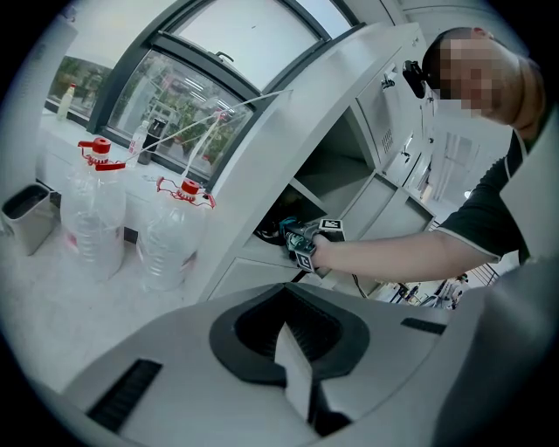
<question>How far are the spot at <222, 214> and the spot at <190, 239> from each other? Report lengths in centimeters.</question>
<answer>about 19.4 centimeters</answer>
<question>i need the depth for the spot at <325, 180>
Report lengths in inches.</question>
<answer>about 21.4 inches</answer>
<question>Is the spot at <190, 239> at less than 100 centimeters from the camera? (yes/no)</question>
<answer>yes</answer>
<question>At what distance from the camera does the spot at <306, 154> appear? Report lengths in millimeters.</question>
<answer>about 249 millimeters</answer>
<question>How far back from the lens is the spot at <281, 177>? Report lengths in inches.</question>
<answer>about 10.1 inches</answer>
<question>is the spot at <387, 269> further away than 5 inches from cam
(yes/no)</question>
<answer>yes</answer>
